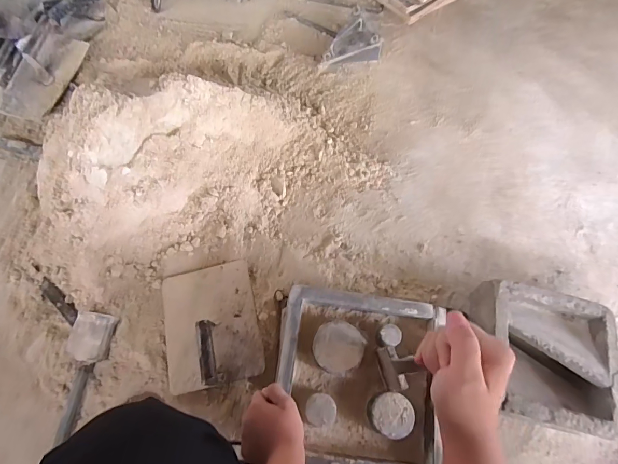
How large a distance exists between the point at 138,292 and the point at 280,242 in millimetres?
276

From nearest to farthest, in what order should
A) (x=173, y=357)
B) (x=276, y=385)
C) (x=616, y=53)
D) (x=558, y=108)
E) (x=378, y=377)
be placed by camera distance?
(x=276, y=385) < (x=378, y=377) < (x=173, y=357) < (x=558, y=108) < (x=616, y=53)

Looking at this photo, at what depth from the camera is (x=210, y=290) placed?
0.685 m

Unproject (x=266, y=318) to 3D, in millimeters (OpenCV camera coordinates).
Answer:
(-77, 153, 659)

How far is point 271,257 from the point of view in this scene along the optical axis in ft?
2.307

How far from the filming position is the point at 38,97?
79.0cm

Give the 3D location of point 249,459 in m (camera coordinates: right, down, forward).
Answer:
(-0.079, 0.295, 0.484)

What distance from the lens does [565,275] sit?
2.444ft

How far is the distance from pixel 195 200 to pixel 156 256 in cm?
13.1

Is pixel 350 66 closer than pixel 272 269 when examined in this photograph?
No

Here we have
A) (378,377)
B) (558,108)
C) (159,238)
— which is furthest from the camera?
(558,108)

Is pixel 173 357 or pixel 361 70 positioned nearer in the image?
pixel 173 357

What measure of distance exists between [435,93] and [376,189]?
289 mm

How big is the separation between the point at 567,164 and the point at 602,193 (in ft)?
0.281

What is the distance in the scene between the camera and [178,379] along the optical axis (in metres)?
0.624

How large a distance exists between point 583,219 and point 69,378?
100.9 cm

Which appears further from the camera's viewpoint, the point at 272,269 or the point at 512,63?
the point at 512,63

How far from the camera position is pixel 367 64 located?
36.41 inches

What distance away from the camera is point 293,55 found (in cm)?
91.9

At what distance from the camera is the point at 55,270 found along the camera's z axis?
642mm

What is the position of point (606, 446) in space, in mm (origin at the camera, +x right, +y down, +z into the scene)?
(486, 351, 647)

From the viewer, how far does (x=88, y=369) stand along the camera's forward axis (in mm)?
595

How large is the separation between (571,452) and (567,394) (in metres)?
0.107
